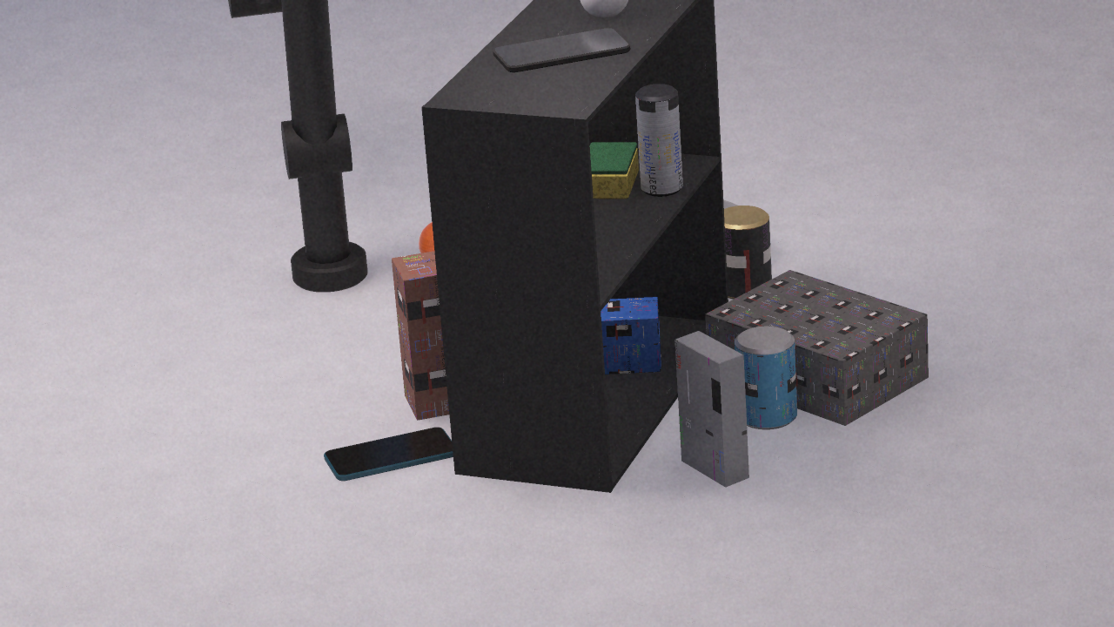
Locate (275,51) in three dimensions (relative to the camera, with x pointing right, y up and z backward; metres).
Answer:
(-0.466, 0.433, -5.239)

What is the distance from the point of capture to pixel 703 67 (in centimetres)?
403.0

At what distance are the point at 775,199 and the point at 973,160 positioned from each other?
12.27 inches

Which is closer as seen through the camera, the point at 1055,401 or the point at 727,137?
the point at 1055,401

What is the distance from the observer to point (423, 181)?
184.92 inches

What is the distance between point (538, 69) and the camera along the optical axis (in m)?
3.740

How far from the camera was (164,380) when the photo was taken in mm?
4147

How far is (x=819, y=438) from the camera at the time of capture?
3.881m

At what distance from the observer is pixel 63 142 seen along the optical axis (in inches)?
194.29

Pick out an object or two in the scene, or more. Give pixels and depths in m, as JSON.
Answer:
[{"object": "phone", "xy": [561, 50], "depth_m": 3.769}, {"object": "box", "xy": [420, 334], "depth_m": 3.948}]

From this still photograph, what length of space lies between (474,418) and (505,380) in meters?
0.071

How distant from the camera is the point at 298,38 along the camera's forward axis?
13.680ft

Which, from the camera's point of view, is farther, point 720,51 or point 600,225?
point 720,51

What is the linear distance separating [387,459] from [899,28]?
1605 mm

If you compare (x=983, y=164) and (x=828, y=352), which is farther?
(x=983, y=164)

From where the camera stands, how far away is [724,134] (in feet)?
15.698

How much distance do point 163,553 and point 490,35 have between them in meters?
1.722

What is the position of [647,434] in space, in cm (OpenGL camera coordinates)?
(11.2, -15.0, -390.6)
